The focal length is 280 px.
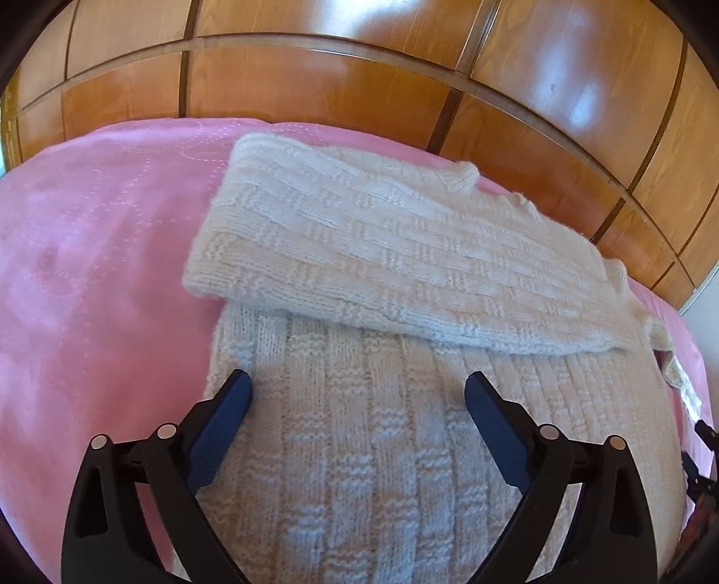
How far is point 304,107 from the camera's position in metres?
0.304

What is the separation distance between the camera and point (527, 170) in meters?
0.334

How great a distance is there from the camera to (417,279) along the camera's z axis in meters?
0.141

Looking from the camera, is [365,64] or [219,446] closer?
[219,446]

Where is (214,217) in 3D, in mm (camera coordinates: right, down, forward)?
(-72, -41, 119)

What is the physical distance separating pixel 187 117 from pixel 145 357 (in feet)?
1.338

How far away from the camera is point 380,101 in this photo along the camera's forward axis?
294mm

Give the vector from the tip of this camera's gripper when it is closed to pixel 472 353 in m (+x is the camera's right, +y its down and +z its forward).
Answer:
(0.058, -0.008, 0.001)

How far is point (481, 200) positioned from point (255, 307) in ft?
0.772

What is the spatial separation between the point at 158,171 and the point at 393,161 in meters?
0.225

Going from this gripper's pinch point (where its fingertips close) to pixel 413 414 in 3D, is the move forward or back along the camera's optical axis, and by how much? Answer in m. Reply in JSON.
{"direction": "back", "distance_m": 0.024}

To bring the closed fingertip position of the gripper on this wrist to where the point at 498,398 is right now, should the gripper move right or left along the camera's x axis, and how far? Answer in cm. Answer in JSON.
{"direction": "right", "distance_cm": 5.0}

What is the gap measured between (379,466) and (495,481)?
53 mm

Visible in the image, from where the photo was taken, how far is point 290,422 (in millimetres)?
95

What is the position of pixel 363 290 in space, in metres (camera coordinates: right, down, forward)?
(0.002, -0.005, 0.125)

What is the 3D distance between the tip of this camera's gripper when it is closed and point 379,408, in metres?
0.028

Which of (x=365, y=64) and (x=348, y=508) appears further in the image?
(x=365, y=64)

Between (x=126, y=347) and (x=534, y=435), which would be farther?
(x=126, y=347)

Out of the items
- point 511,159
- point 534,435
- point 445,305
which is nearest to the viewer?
point 534,435

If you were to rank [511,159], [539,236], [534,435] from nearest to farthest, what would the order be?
[534,435], [539,236], [511,159]

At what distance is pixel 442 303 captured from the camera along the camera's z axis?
0.441 ft

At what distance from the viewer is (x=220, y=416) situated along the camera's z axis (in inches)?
2.98

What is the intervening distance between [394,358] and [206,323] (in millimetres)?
89

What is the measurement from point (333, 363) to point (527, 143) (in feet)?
1.331

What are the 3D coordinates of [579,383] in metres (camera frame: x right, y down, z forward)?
(0.144, 0.054, 0.133)

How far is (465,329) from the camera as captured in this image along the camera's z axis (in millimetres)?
129

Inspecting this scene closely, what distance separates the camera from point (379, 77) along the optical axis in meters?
0.267
